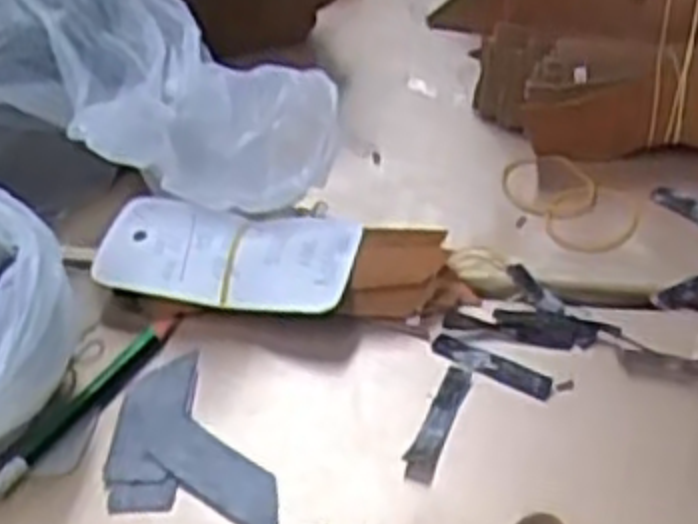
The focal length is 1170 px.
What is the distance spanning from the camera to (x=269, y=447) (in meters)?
0.439

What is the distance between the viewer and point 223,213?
0.489 m

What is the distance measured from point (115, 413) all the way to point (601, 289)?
8.07 inches

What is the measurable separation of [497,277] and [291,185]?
0.096 metres

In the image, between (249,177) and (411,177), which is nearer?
(249,177)

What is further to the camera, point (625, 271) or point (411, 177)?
point (411, 177)

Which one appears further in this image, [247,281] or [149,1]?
[149,1]

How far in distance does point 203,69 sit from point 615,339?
203 millimetres

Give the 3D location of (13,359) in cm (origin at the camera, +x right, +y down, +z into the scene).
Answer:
(-10.8, 3.2, 40.2)

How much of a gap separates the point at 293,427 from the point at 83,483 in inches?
2.99

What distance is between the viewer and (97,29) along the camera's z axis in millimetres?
524

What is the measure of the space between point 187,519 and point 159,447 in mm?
32

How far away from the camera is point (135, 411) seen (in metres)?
0.453

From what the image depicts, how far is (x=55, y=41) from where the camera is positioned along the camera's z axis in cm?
50.8

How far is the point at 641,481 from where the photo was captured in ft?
1.356

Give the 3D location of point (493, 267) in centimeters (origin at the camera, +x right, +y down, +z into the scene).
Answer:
(6.2, 0.2, 50.4)

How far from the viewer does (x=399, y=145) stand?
1.895ft

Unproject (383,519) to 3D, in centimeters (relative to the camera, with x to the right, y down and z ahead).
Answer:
(1.2, 9.0, 40.8)

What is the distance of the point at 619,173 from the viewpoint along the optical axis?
1.823ft

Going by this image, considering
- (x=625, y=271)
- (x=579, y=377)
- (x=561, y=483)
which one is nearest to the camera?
(x=561, y=483)

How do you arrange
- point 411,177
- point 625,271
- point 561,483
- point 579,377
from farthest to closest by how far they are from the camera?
point 411,177, point 625,271, point 579,377, point 561,483

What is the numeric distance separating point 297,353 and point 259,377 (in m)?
0.018

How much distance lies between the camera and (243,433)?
0.444 m
